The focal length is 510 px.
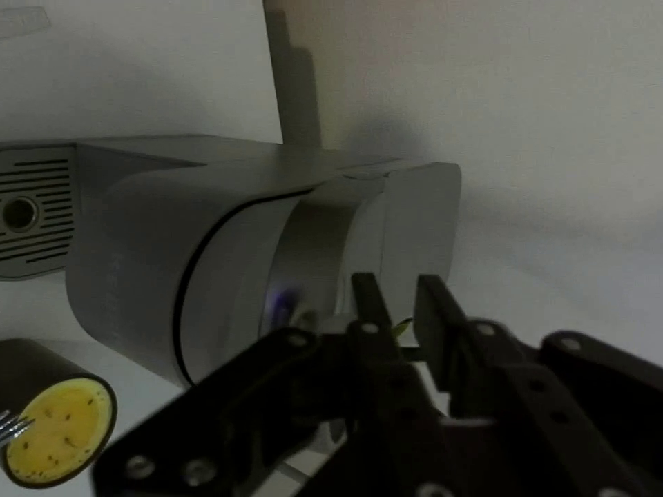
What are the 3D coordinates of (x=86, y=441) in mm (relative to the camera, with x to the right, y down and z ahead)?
(-198, 156, 403)

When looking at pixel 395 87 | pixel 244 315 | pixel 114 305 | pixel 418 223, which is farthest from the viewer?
pixel 395 87

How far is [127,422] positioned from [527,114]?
613mm

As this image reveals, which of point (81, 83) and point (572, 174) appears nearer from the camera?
point (81, 83)

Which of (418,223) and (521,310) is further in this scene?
(521,310)

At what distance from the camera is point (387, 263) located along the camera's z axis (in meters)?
0.318

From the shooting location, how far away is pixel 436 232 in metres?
0.385

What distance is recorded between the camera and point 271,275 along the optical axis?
0.665 ft

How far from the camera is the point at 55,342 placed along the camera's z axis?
464mm

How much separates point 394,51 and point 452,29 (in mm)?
92

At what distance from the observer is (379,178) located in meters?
0.287

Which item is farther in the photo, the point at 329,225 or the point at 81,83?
the point at 81,83

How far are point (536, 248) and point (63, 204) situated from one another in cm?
59.7

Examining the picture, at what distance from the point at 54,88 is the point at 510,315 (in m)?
0.669

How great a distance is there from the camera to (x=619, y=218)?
25.52 inches

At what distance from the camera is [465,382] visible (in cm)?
12.8

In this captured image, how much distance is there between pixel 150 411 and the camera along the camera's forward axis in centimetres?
57.3

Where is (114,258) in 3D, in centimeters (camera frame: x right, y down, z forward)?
(-10.2, 0.5, 23.5)

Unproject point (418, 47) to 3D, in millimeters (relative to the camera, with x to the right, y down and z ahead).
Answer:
(123, -284, 721)

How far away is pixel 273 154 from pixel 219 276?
19.7 centimetres

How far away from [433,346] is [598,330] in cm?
66.1

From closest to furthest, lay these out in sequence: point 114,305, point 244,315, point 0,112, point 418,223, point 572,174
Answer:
point 244,315 → point 114,305 → point 418,223 → point 0,112 → point 572,174

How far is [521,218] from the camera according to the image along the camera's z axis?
2.365ft
